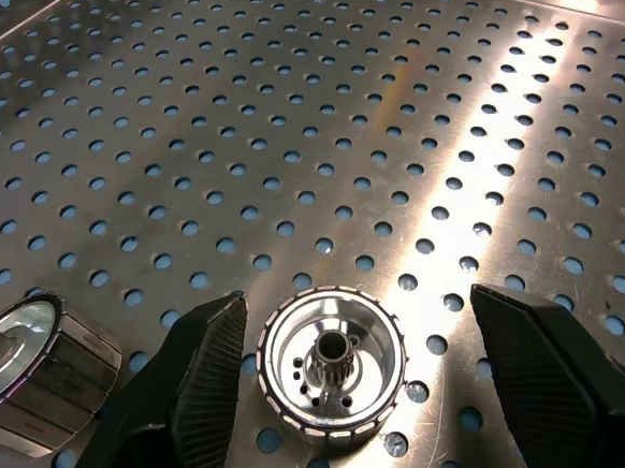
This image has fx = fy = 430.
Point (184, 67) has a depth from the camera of 22.1 centimetres.
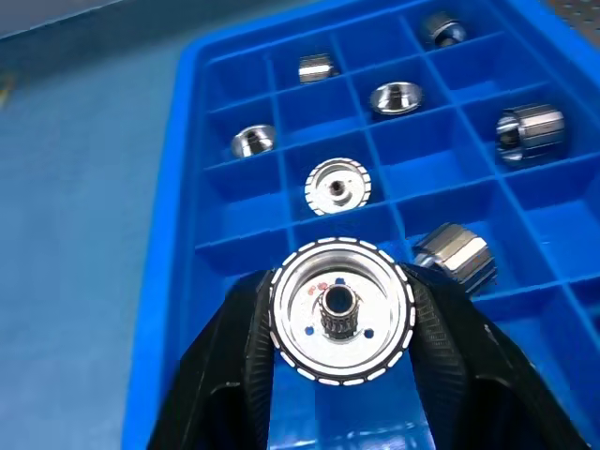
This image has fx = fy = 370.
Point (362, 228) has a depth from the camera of 19.1 centimetres.
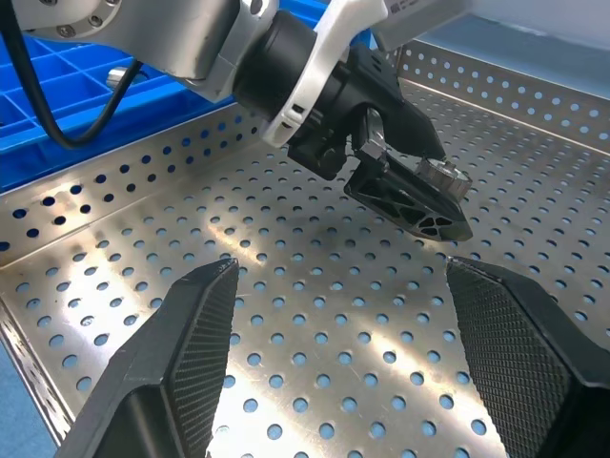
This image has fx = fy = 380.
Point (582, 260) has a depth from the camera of 24.2 centimetres.
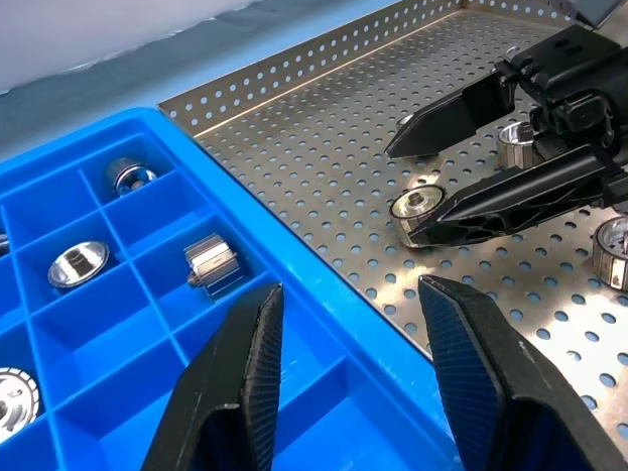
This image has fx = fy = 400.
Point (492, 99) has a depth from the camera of 22.6 centimetres.
